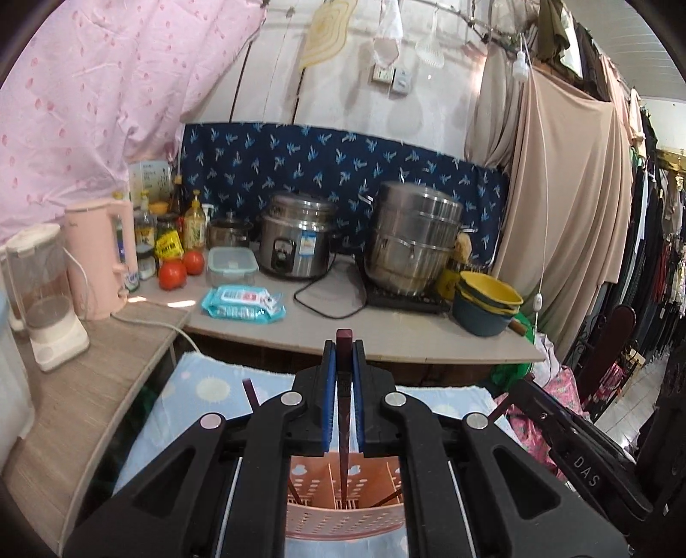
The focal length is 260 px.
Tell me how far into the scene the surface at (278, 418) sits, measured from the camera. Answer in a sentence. The camera sees the surface at (278, 418) at a depth of 65 mm.
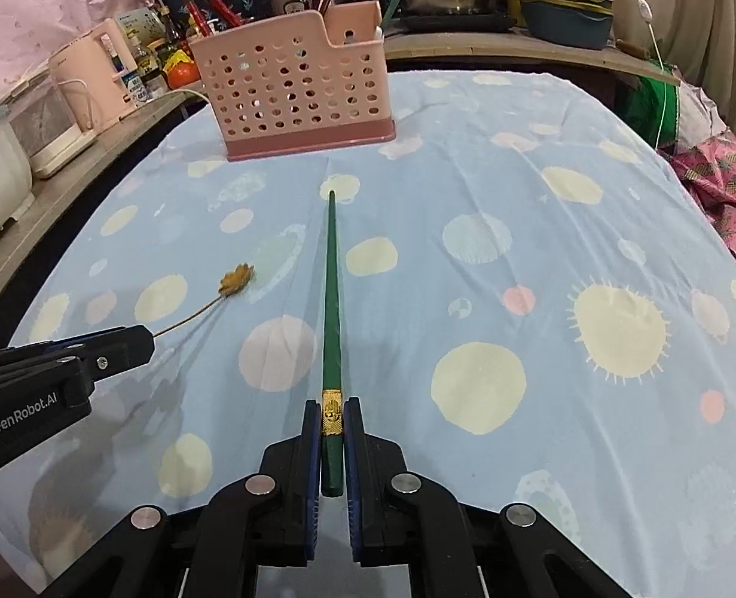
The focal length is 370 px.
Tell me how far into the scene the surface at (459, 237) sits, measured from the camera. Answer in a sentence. The camera sees the surface at (459, 237) at a depth of 237 mm.
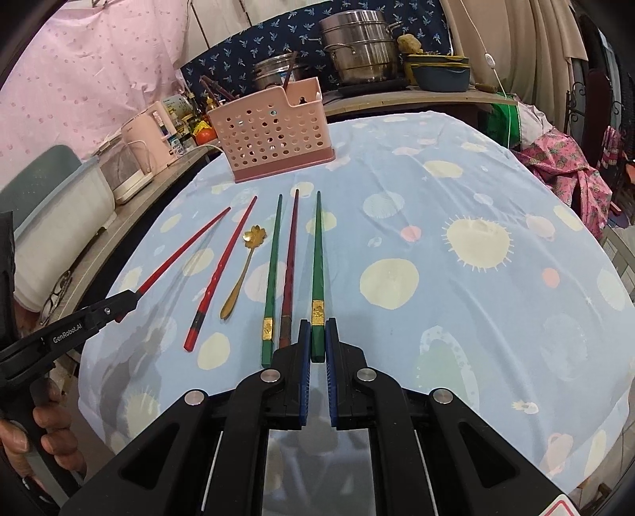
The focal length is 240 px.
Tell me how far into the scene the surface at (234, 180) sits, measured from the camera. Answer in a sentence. The camera sees the surface at (234, 180) at a depth of 432 mm.
